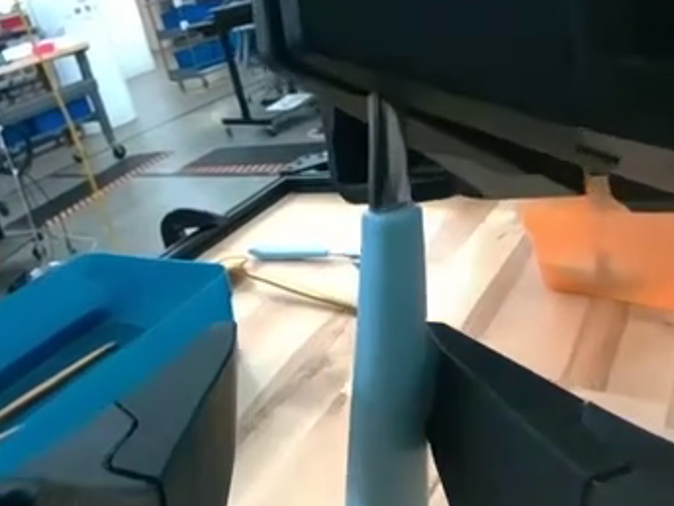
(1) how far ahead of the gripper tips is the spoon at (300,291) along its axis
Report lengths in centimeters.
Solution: Still 40.3 centimeters.
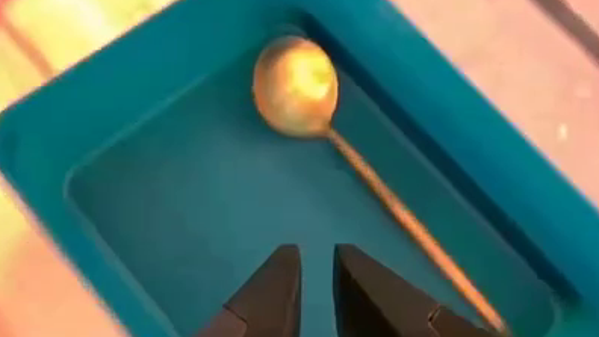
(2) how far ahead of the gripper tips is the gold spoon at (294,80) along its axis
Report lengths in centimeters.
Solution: Still 17.0 centimeters.
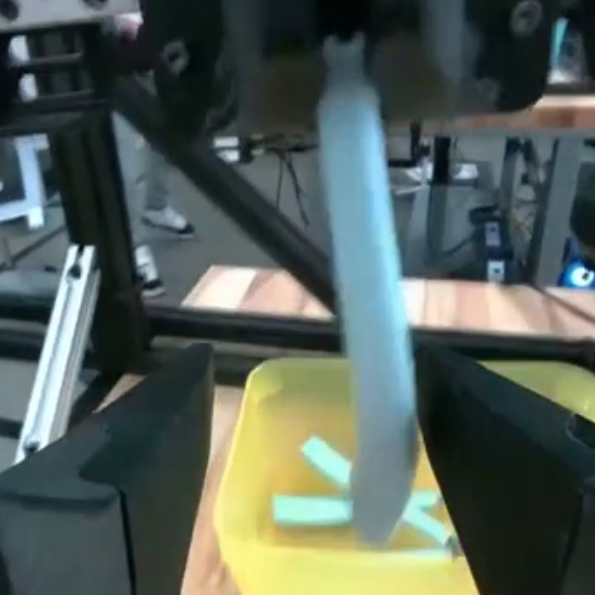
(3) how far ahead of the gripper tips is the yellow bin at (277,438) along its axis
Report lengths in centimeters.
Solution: Still 17.8 centimeters.
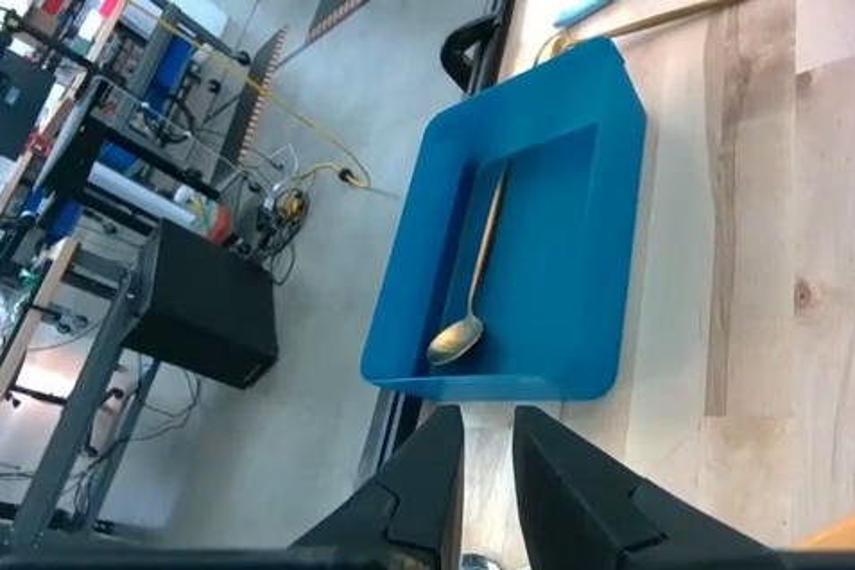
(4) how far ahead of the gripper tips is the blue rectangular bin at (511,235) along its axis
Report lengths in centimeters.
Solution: Still 38.7 centimeters.
